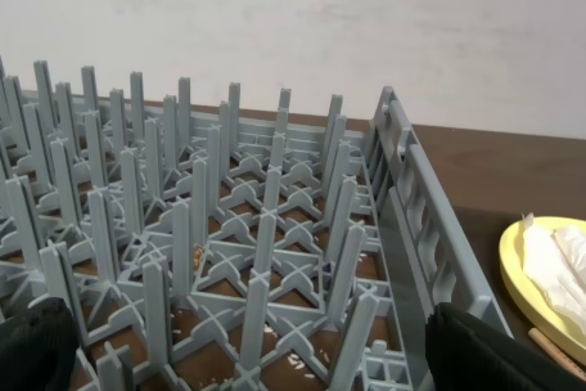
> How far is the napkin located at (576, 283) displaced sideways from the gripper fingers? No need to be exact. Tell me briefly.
Should be 26 centimetres to the right.
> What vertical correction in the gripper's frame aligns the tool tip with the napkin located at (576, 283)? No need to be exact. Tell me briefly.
It's 15 centimetres down.
